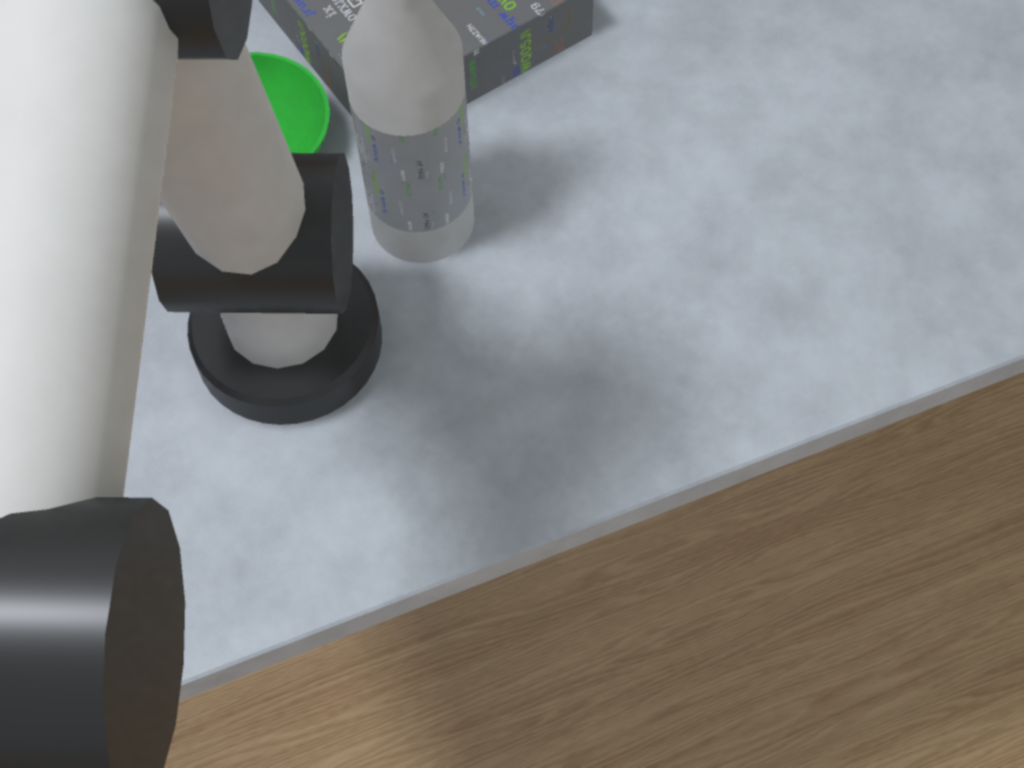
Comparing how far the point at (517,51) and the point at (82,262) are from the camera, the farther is the point at (517,51).
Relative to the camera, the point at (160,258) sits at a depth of 887 mm.
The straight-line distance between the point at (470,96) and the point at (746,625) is 893 mm.
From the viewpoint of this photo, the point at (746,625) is 1806 mm away.
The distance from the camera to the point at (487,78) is 1141 mm.
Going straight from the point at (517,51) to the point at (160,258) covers 374 mm.
